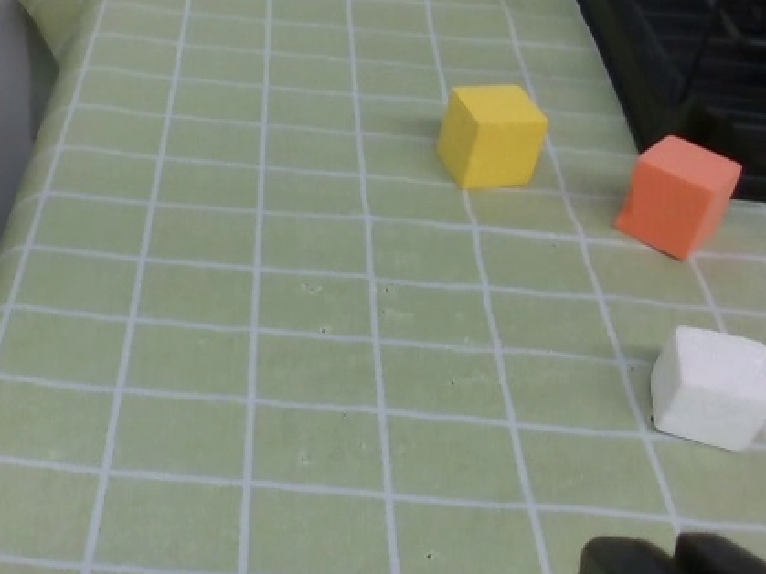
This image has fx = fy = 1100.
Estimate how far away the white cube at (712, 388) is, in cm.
41.0
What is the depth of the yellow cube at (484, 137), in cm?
55.0
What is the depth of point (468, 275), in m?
0.489
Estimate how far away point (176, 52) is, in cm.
64.1
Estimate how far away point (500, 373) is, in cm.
43.9
